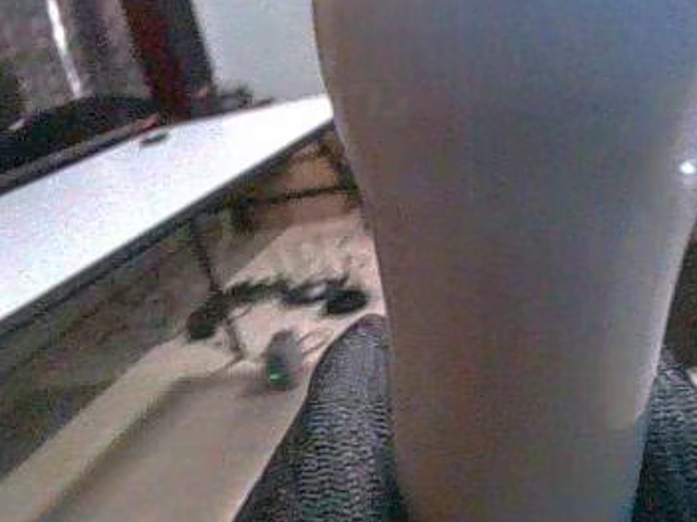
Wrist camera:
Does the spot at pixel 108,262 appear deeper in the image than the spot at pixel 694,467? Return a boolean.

true

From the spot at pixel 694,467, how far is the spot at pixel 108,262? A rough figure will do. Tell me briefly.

Around 960 mm.

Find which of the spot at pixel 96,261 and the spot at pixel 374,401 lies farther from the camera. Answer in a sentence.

My answer is the spot at pixel 96,261.

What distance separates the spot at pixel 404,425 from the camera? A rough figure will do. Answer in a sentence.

The depth is 62 mm.

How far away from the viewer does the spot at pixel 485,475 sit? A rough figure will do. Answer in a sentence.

It's about 58 mm away.

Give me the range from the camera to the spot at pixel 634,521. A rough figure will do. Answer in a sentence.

I'd say 66 mm.

